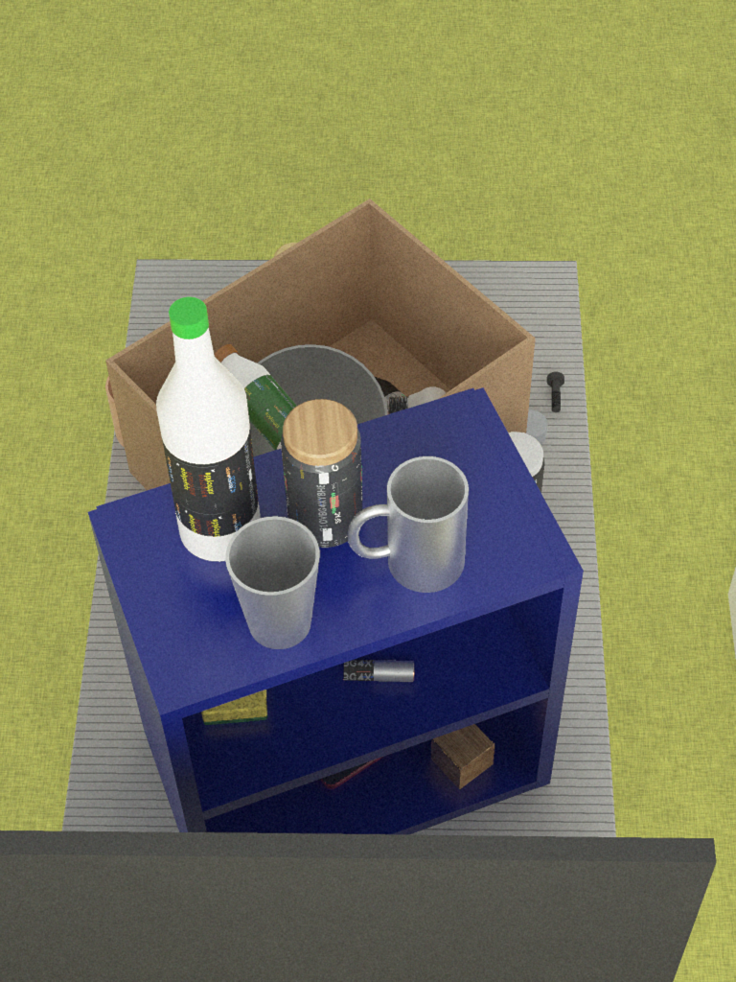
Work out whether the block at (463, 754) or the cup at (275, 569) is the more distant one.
Looks like the block.
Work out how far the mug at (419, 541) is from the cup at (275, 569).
approx 0.13 m
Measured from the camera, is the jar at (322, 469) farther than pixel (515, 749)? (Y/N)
N.
